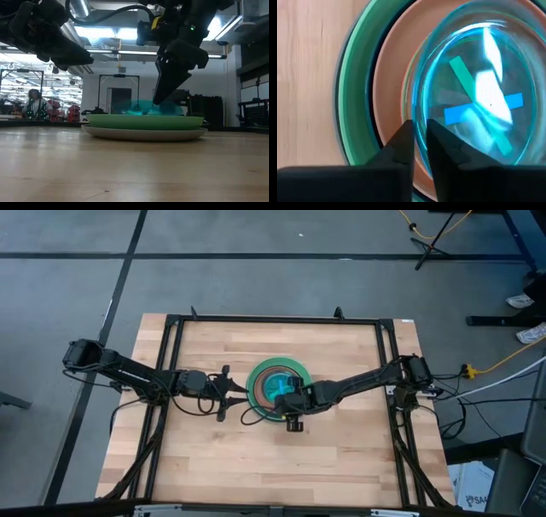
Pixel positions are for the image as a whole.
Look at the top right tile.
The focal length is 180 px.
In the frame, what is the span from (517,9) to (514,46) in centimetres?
3.0

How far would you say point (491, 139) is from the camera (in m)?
0.157

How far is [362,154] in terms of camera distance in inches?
4.89

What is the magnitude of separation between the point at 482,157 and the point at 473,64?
106 mm

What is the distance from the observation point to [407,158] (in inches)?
2.46

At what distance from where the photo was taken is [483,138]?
0.155m

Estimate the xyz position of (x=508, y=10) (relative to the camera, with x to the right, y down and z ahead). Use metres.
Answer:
(0.083, -0.077, 0.160)

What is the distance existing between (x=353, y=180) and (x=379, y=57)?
0.345 ft

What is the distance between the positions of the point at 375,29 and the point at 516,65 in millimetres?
126

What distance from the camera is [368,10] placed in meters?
0.123

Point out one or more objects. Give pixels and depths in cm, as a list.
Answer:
- translucent cyan plate (490, 96): 15.9 cm

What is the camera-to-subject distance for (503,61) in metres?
0.162

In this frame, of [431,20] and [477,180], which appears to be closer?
[477,180]

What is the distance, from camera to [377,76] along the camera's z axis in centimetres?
12.8

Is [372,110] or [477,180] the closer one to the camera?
[477,180]

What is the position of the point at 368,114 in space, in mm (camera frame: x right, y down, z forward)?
(-30, 9, 126)

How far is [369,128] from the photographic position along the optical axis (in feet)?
0.413

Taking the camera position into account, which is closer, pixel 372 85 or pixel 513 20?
pixel 372 85
